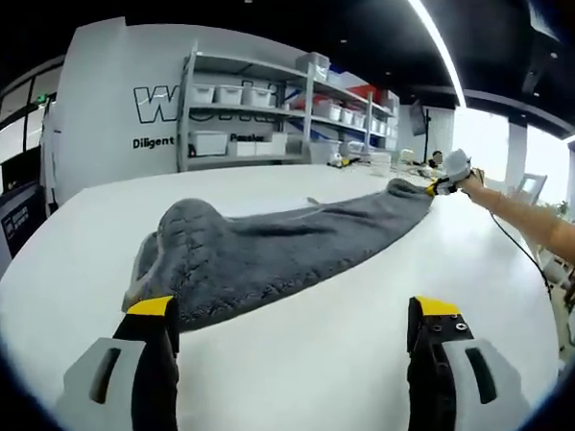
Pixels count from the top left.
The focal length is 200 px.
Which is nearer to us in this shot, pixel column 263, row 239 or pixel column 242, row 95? pixel column 263, row 239
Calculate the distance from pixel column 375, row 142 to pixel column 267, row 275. 4.92 metres
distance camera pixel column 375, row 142 4.27 metres
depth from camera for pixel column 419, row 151 4.52 metres
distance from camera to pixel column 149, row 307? 0.08 metres
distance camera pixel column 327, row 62 2.33 metres
